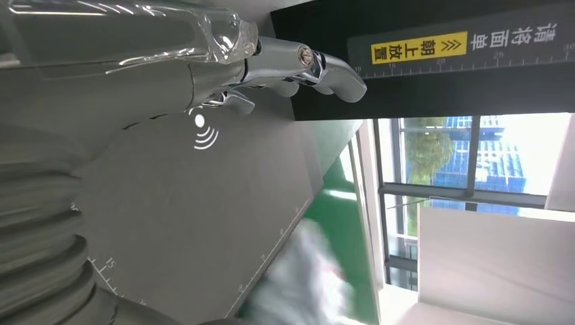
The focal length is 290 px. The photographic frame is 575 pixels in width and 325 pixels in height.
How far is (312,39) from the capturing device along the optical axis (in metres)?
0.31
